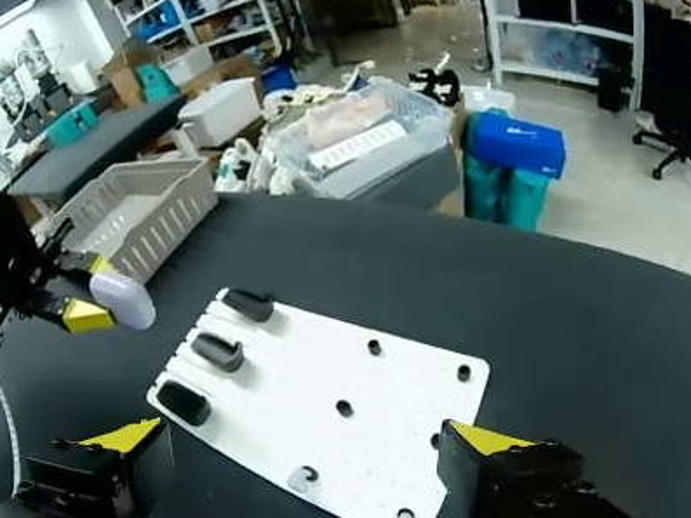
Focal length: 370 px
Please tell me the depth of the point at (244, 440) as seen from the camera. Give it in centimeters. I'd say 27.4 centimeters.
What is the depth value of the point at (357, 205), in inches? 18.8 inches or so.
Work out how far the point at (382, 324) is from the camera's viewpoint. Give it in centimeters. Close to 34.1 centimeters.
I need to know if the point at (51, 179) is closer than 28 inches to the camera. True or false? false
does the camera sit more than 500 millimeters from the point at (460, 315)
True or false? false
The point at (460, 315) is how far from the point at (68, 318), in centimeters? About 33.0 centimeters.
